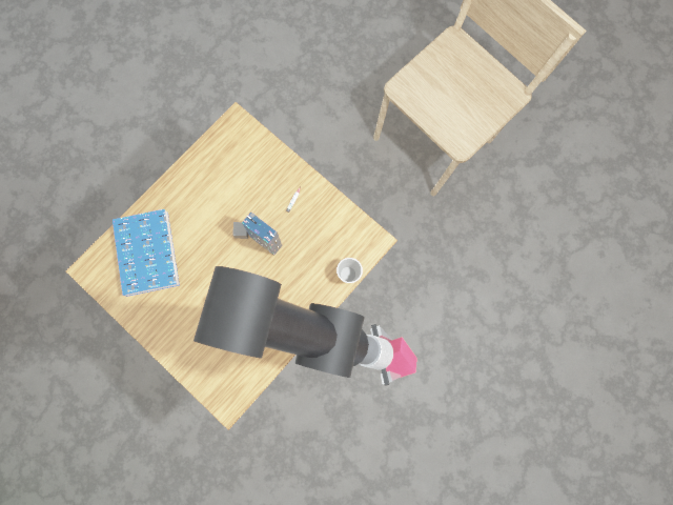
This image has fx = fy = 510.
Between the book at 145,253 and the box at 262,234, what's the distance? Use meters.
0.38
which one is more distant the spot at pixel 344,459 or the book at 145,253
spot at pixel 344,459
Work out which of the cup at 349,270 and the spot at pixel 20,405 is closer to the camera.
cup at 349,270
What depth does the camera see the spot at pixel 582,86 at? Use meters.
2.52
